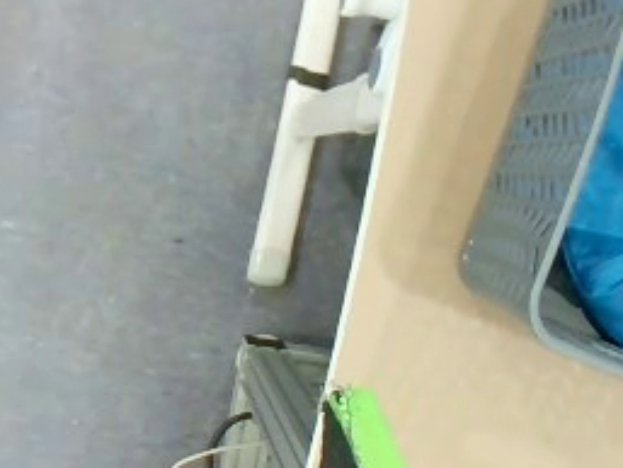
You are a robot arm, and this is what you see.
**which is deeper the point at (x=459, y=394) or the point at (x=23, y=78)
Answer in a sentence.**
That would be the point at (x=23, y=78).

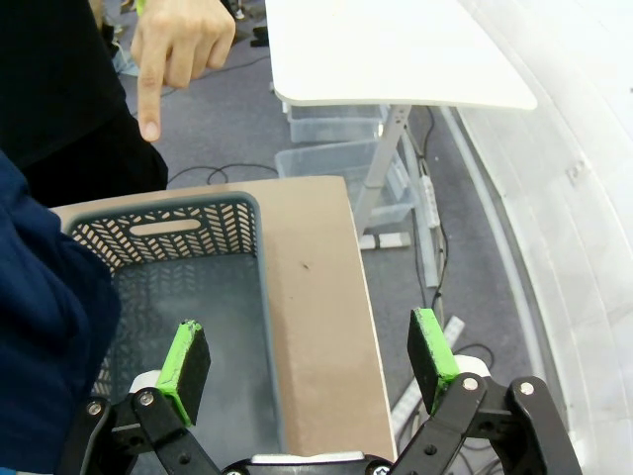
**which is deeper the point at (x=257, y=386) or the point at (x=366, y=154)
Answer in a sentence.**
That would be the point at (x=366, y=154).

